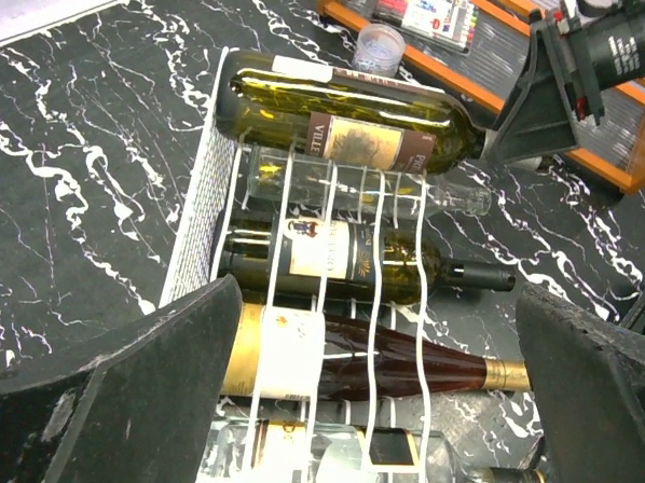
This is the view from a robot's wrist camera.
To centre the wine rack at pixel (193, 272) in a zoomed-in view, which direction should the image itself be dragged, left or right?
right
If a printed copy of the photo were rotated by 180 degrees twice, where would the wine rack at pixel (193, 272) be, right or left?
left
